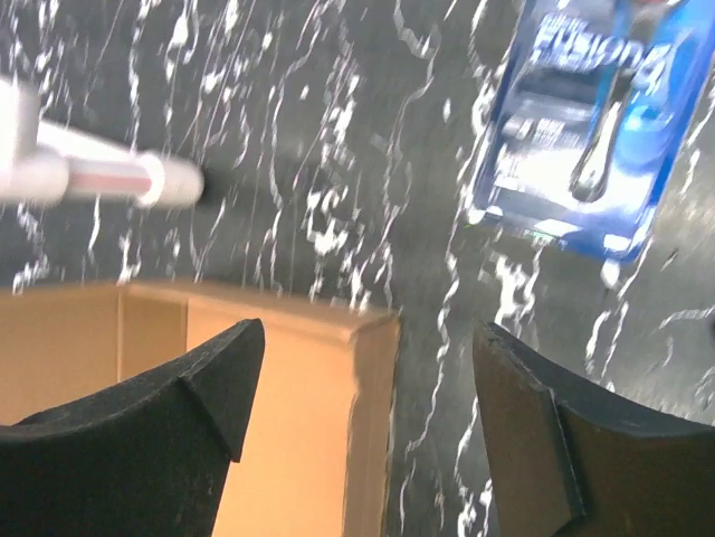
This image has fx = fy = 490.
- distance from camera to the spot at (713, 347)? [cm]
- Close to 24.4cm.
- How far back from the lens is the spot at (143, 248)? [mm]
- The depth is 412mm.
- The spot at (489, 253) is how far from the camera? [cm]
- 29.1cm.
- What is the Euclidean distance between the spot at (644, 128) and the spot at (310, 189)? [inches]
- Best guess: 8.2in.
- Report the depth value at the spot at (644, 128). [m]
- About 0.249m from the camera.
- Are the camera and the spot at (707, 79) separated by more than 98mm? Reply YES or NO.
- YES.
